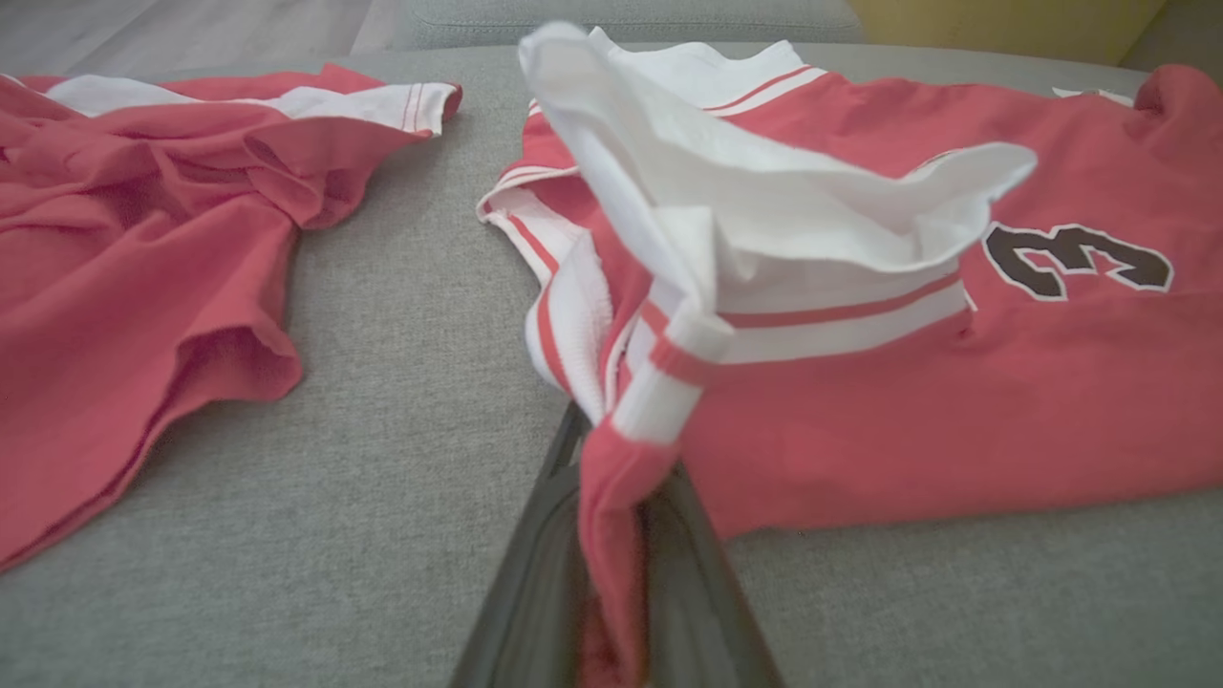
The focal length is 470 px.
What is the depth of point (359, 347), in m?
0.146
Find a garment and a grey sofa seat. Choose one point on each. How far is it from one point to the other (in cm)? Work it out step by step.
Garment: pixel (167, 180), depth ~ 15.6 cm
Grey sofa seat: pixel (439, 22), depth ~ 45.5 cm
Offset in the image plane ~ 27.8 cm
Depth offset = 45.5 - 15.6 = 29.9 cm
Straight-line distance = sqrt(offset in the image plane**2 + depth offset**2) = sqrt(27.8**2 + 29.9**2) = 40.8 cm
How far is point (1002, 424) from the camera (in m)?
0.137
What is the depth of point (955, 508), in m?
0.126
